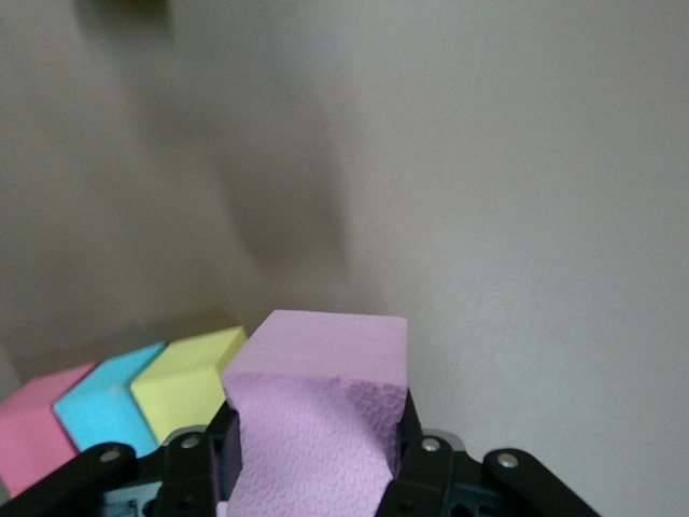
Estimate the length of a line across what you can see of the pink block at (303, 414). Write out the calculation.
Real size ≈ 5.0 cm
Edges: (240, 414), (401, 414)
Size in the image = 401 − 240 = 161 px
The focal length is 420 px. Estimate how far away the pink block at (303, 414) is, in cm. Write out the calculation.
Depth = focal length × real size / size in the image = 420 × 5.0 / 161 = 13.0 cm
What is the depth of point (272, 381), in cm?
12.7
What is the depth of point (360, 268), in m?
0.299
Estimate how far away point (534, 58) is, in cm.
25.2
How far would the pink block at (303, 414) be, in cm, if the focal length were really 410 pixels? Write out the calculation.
Depth = focal length × real size / size in the image = 410 × 5.0 / 161 = 12.7 cm
